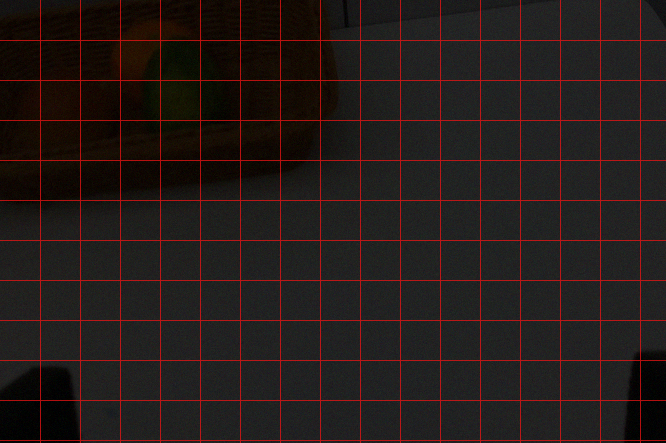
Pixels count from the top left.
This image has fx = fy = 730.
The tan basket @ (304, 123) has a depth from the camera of 498 millimeters.
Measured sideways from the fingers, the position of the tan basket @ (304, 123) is 19 millimeters to the left.
